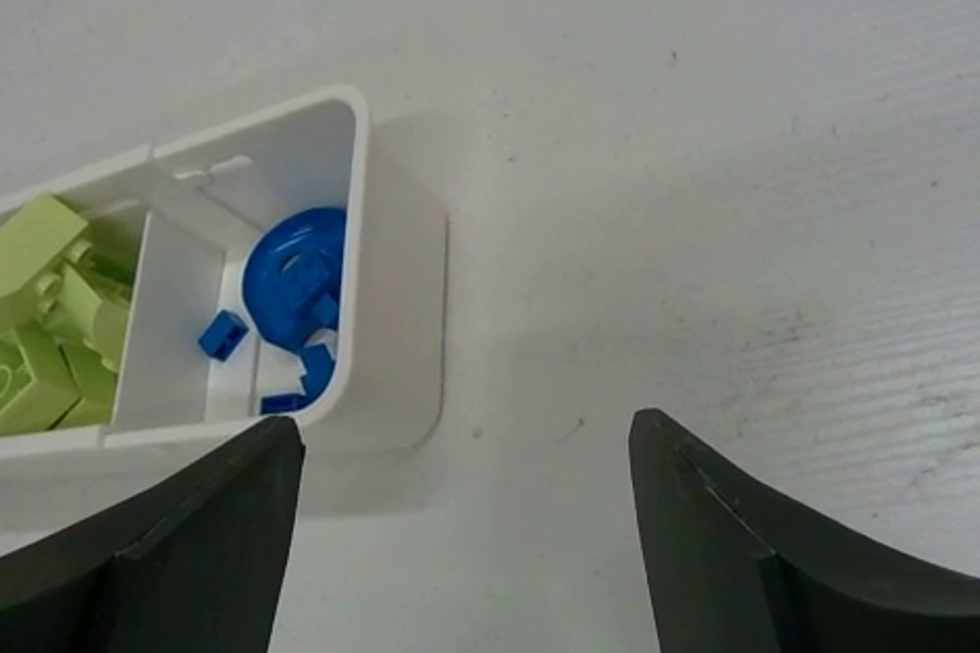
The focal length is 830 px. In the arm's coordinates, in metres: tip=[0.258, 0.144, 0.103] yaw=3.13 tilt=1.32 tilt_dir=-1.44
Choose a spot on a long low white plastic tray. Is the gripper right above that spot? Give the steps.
Long low white plastic tray: at (200, 198)
Going straight down, the gripper lands at: (630, 506)
Gap right in the picture ≈ -0.129 m
Gap up in the picture ≈ 0.111 m
Picture right, in the arm's axes = (cos(yaw), sin(yaw)) = (cos(3.13), sin(3.13)) = (-1.000, 0.012)
Picture up, in the arm's axes = (-sin(yaw), cos(yaw)) = (-0.012, -1.000)
Move = gap right * picture right + gap up * picture up = -0.129 * (-1.000, 0.012) + 0.111 * (-0.012, -1.000) = (0.128, -0.113) m
Goal = tip + move = (0.258, 0.144) + (0.128, -0.113) = (0.386, 0.031) m
Length of the move = sqrt(0.128^2 + (-0.113)^2) = 0.171 m
Lined up (within 0.02 m)? 0.171 >= 0.02, so no
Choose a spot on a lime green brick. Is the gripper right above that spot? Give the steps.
Lime green brick: at (11, 379)
Going straight down, the gripper lands at: (630, 506)
Gap right in the picture ≈ -0.200 m
Gap up in the picture ≈ 0.054 m
Picture right, in the arm's axes = (cos(yaw), sin(yaw)) = (cos(3.13), sin(3.13)) = (-1.000, 0.012)
Picture up, in the arm's axes = (-sin(yaw), cos(yaw)) = (-0.012, -1.000)
Move = gap right * picture right + gap up * picture up = -0.200 * (-1.000, 0.012) + 0.054 * (-0.012, -1.000) = (0.199, -0.056) m
Goal = tip + move = (0.258, 0.144) + (0.199, -0.056) = (0.457, 0.088) m
Length of the move = sqrt(0.199^2 + (-0.056)^2) = 0.207 m
Lined up (within 0.02 m)? 0.207 >= 0.02, so no
